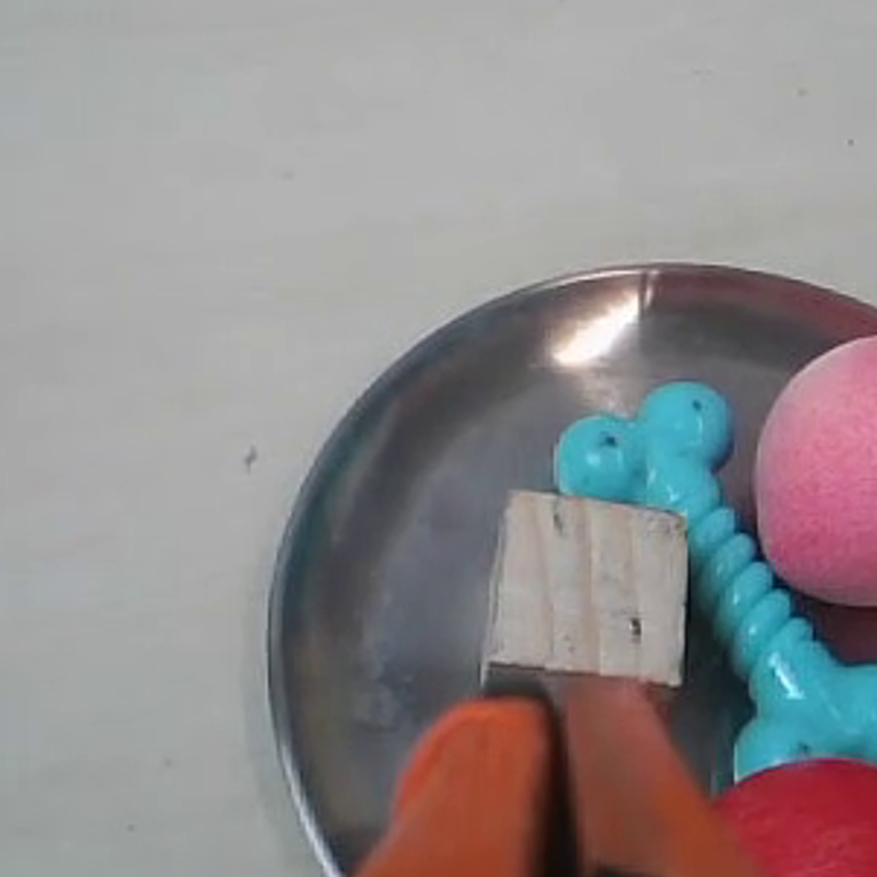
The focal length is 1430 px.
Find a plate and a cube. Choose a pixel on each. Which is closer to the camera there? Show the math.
Plate: pixel (386, 549), depth ≈ 42.0 cm
Cube: pixel (584, 592), depth ≈ 37.1 cm
Comparison: 37.1 < 42.0
Answer: cube
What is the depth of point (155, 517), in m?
0.420
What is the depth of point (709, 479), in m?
0.426
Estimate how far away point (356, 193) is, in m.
0.504
